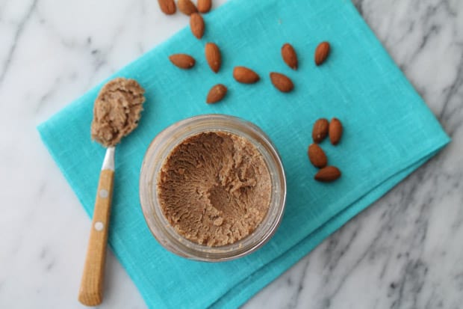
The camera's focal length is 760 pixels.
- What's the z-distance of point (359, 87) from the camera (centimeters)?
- About 54.3 centimeters from the camera.
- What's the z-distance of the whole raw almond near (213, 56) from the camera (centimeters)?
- About 53.7 centimeters from the camera.
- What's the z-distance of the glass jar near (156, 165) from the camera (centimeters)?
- About 50.1 centimeters from the camera.
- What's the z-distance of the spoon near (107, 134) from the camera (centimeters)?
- About 52.8 centimeters from the camera.
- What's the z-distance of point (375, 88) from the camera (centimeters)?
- About 54.3 centimeters from the camera.
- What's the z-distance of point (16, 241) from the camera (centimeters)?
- About 54.7 centimeters from the camera.
